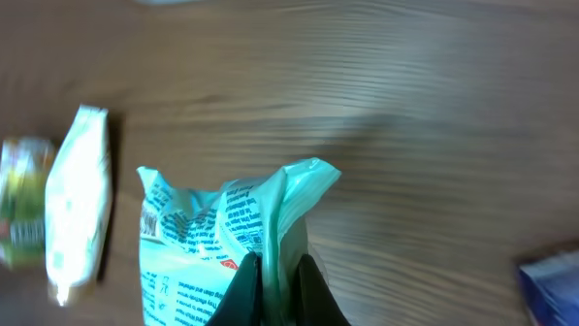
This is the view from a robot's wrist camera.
The distance from the camera to the teal packet seen at (212, 251) is 4.2 inches.
Measured from the camera, the surface at (572, 113) is 9.3 inches away.
The surface at (33, 186) has a depth from the camera of 13.3 inches.
Between the surface at (311, 60) and the surface at (115, 308), the nearer to the camera turns out to be the surface at (311, 60).
The surface at (495, 96) is at a depth of 9.7 inches.
The depth of the surface at (301, 201) is 3.7 inches.
The surface at (175, 63) has a depth from the camera of 12.4 inches.
